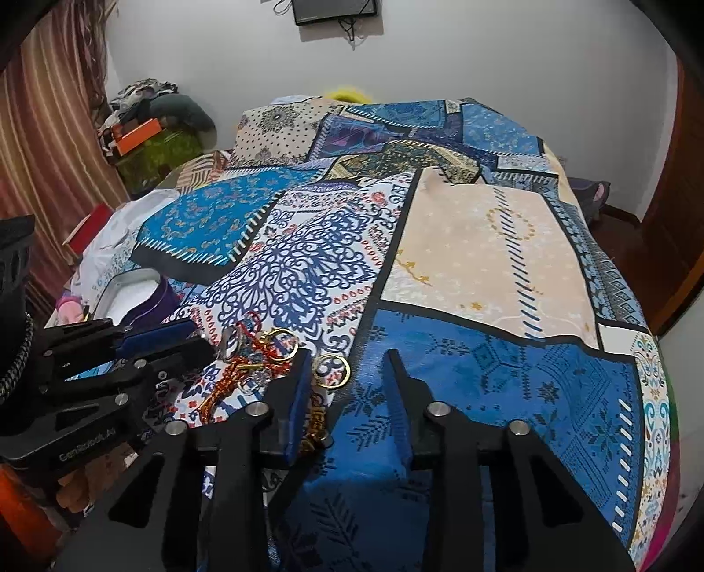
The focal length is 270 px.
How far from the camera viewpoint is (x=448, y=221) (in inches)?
8.69

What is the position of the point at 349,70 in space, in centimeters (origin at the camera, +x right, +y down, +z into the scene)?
(3.3, -111.4, 104.0)

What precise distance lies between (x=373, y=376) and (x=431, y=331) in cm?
4.0

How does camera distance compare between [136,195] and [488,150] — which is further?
[136,195]

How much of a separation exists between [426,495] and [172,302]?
25.1 centimetres

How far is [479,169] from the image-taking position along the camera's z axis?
0.337m

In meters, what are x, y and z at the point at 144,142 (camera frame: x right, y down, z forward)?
(-1.114, -0.832, 1.046)

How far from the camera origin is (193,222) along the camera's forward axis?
321 mm

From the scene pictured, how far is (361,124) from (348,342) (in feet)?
1.923

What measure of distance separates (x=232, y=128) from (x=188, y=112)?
1.038 ft

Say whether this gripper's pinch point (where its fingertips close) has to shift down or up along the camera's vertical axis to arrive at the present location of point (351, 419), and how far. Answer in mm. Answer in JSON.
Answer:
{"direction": "down", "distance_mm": 18}

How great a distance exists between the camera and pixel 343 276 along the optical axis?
0.178m

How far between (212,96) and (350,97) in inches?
34.41

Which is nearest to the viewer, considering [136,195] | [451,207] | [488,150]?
[451,207]

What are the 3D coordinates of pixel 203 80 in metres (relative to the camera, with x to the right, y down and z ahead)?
(-0.853, -1.291, 1.123)

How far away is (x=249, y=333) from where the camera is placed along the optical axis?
6.01 inches

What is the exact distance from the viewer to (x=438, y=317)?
14.4 centimetres

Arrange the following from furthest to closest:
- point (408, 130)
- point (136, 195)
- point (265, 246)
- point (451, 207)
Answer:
1. point (136, 195)
2. point (408, 130)
3. point (265, 246)
4. point (451, 207)

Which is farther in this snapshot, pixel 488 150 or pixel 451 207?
pixel 488 150

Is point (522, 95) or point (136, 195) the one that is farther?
point (136, 195)

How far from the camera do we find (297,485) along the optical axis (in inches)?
3.21

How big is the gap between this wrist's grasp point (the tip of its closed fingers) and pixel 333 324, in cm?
2.7

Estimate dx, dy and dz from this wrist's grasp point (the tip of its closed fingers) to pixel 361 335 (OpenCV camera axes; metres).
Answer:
(0.009, -0.013, 0.013)

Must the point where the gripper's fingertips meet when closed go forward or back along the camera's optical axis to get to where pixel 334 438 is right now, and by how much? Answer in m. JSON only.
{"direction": "back", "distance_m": 0.031}

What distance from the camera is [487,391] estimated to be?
11.1 cm

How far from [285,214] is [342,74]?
1.274 m

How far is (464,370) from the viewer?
119mm
